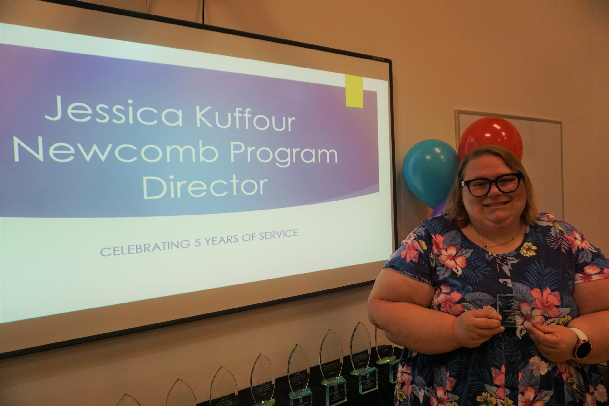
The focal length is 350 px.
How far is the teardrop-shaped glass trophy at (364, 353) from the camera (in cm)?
178.6
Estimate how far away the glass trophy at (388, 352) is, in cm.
193.8
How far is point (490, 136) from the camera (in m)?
2.086
